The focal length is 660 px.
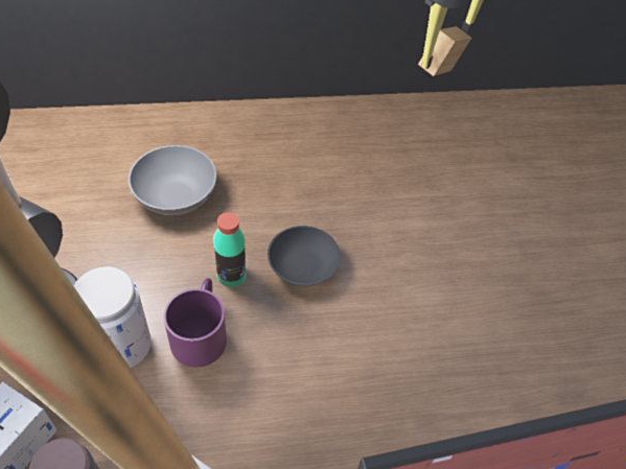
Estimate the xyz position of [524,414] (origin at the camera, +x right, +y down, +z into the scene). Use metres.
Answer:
(0.293, 0.250, 0.918)

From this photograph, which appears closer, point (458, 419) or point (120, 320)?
point (120, 320)

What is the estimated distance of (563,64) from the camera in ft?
4.299

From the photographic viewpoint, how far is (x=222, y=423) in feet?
2.893

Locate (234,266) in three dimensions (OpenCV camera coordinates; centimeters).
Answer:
(-11.6, 4.8, 97.2)

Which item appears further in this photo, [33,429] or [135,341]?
[135,341]

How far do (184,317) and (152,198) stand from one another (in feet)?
0.805

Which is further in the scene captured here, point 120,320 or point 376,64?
point 376,64

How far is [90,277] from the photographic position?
0.840m

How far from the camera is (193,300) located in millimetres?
934

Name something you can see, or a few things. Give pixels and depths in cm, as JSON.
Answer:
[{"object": "mug", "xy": [195, 323], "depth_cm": 96.7}, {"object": "jar", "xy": [117, 310], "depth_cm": 81.3}, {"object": "bowl", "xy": [303, 255], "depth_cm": 105.4}, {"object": "bottle", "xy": [230, 251], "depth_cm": 93.9}]

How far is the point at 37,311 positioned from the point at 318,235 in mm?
783

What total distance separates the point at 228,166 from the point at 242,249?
0.258 m

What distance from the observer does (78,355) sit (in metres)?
0.337

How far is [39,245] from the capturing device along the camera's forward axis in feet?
0.925

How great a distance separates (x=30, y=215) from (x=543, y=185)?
85.8 cm

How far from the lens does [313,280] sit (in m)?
1.022

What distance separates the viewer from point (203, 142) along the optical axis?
47.20 inches
